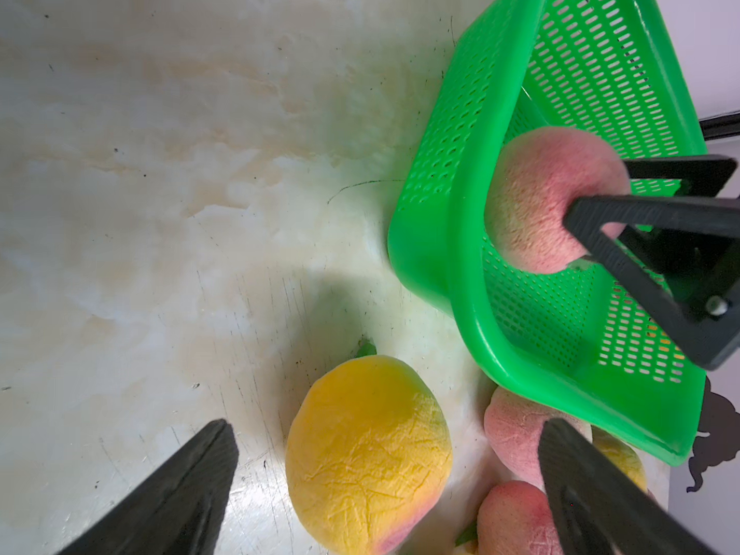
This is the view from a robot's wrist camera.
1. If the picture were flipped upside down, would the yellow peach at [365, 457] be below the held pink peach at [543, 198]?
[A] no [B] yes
[A]
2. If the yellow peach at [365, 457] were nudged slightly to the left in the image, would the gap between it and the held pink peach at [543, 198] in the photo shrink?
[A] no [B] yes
[A]
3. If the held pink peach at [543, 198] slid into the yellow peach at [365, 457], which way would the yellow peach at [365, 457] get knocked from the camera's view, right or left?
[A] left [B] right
[A]
